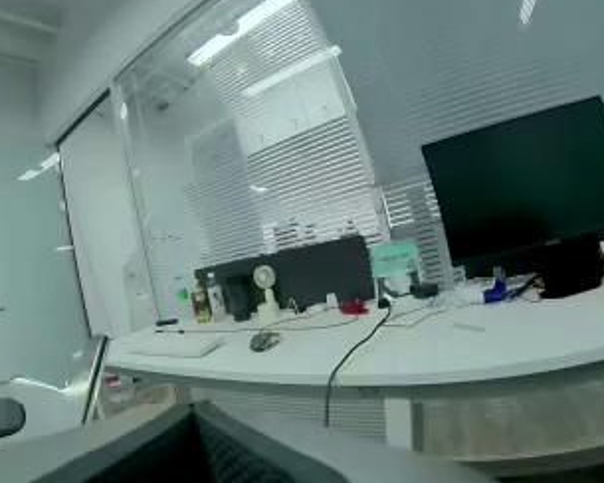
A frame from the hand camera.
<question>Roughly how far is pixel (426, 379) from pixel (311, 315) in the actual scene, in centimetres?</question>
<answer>Straight line: 61.8 centimetres.</answer>
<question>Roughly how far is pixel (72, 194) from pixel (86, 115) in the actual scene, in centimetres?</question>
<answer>Straight line: 66.3 centimetres.</answer>
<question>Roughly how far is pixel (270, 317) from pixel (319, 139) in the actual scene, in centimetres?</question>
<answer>Straight line: 73.0 centimetres.</answer>
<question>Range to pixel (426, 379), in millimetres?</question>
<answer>I'd say 514 millimetres.</answer>
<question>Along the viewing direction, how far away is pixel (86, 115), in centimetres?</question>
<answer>179.0 centimetres, roughly.</answer>
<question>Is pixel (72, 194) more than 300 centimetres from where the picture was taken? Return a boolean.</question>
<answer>False</answer>
